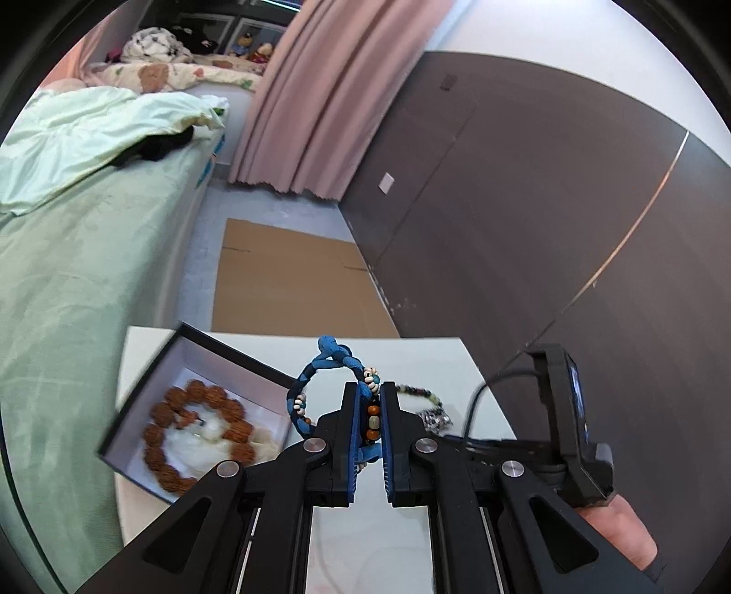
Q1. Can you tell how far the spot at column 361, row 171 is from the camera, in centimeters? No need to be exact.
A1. 148 cm.

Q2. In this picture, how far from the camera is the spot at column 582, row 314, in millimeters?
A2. 525 mm.

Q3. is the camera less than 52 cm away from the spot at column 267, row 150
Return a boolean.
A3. False

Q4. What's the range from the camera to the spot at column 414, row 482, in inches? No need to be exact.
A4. 3 in.

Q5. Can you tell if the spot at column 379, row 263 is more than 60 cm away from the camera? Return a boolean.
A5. True

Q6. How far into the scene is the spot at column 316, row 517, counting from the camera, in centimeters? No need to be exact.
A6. 17 cm.

